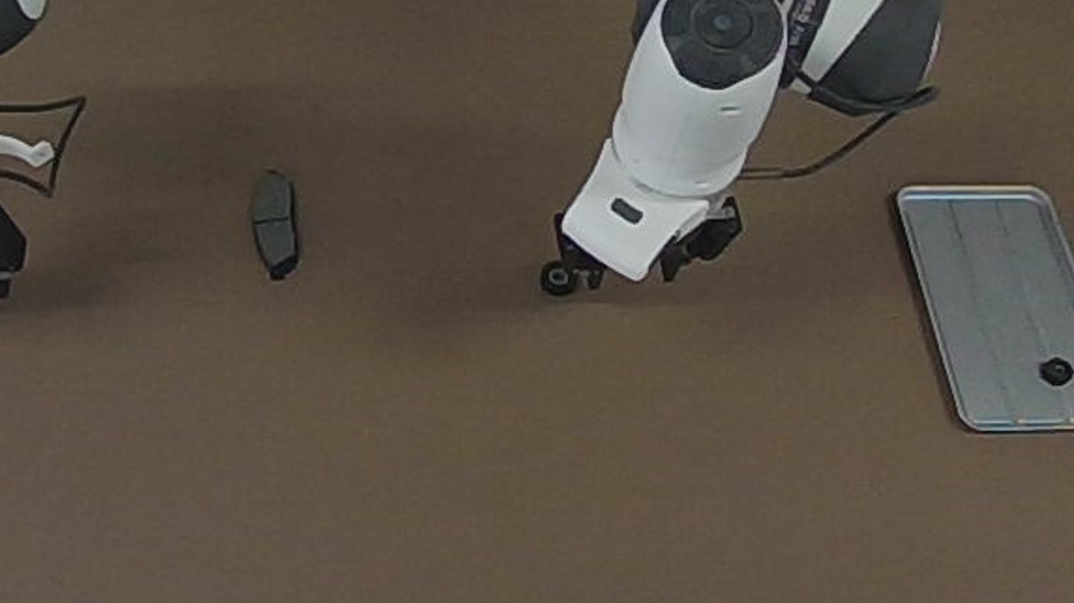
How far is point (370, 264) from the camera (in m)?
1.02
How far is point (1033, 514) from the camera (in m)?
0.90
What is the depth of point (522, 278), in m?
1.01
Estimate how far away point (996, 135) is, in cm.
111.3
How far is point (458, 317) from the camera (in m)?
0.99
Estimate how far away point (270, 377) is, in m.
0.95
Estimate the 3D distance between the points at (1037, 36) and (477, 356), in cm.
68.8
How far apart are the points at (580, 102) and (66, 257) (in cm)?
50.3
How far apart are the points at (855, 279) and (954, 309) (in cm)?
8.5
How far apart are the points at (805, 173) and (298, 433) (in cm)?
52.8
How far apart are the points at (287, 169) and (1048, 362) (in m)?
0.69
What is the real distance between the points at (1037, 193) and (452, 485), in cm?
60.8
